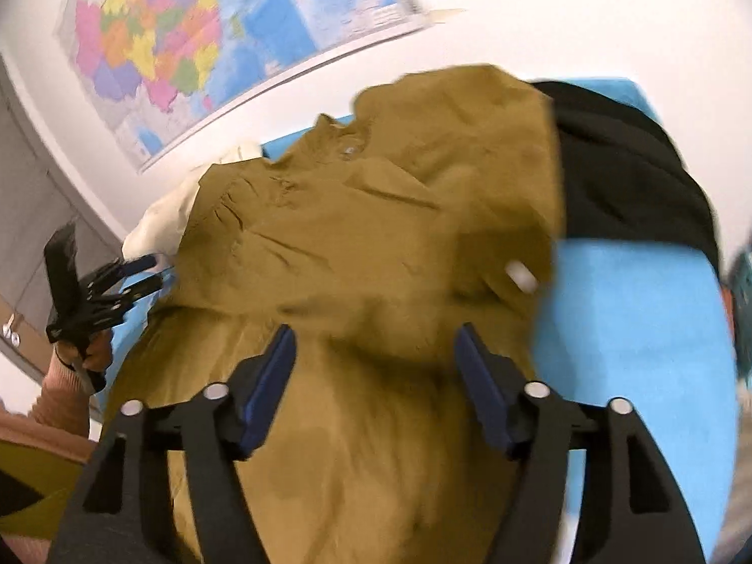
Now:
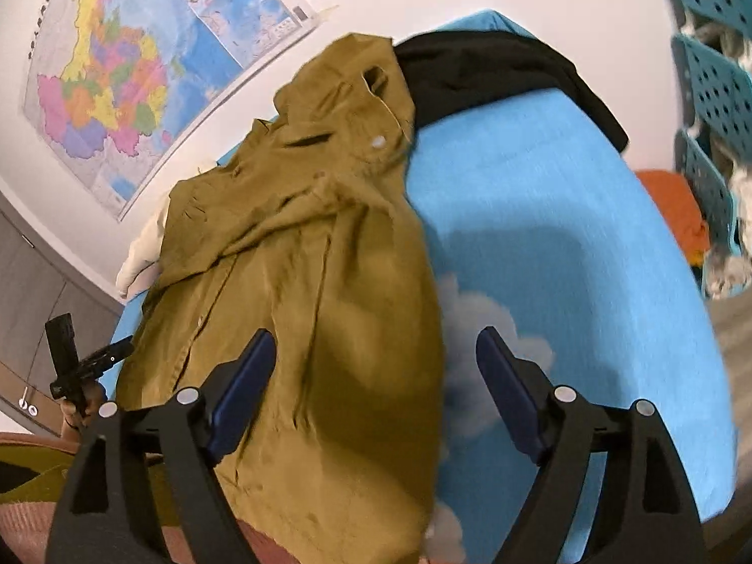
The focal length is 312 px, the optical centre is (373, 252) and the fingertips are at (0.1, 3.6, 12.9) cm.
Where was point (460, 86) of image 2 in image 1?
[616, 210]
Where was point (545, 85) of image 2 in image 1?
[693, 243]
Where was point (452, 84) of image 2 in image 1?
[608, 202]
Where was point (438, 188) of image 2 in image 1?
[571, 366]
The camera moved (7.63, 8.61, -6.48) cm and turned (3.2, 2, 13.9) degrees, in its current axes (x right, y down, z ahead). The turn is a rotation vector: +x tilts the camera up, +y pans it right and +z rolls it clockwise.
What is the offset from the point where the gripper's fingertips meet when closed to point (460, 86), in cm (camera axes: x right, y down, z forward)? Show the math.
Same point in image 1: (616, 210)
Lens distortion: too large to triangulate
Depth by eye ~ 23.9 cm
Right of the camera ~ 7.6 cm
Down from the camera ~ -14.6 cm
From the fingertips = (right, down, depth) - fingertips = (7.6, -14.6, 23.9) - (0.1, 3.6, 12.9) = (7.5, -18.2, 11.0) cm
Between the fingers? no
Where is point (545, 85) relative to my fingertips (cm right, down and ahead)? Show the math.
Same point in image 1: (693, 243)
Lens distortion: too large to triangulate
Depth by eye ~ 20.1 cm
Right of the camera ~ 14.2 cm
Down from the camera ~ -13.8 cm
From the fingertips = (right, down, depth) - fingertips = (14.2, -13.8, 20.1) - (0.1, 3.6, 12.9) = (14.1, -17.4, 7.2) cm
Between the fingers? no
